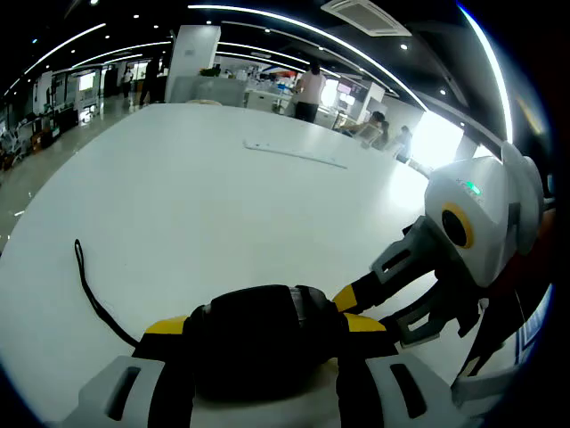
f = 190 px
How much distance separates the camera from the point at (391, 180) in m? Answer in a sentence.
I'd say 0.618 m.
please estimate depth for the point at (266, 246)
(Unit: m) Answer in a sentence.
Its depth is about 0.211 m.
Can you tell if the point at (289, 201) is more than 0.61 m away from the camera? Reply YES or NO.
NO
Could you estimate how far the point at (258, 126) is from the camera in m? Answer in a sentence.
Its depth is about 0.593 m.
What is the depth value of the point at (301, 126) in m? Tell me briefly.
Looks like 0.810 m.
